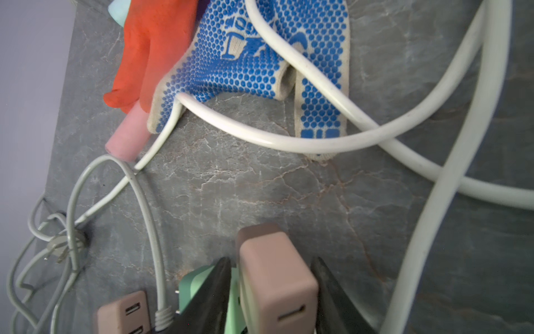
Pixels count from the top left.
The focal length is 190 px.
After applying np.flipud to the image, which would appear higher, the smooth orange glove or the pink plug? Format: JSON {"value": "the pink plug"}
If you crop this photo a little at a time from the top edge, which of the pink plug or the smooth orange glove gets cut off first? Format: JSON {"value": "the smooth orange glove"}
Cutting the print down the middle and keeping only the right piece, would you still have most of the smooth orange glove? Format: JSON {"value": "no"}
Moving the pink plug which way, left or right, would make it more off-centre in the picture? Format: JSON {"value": "left"}
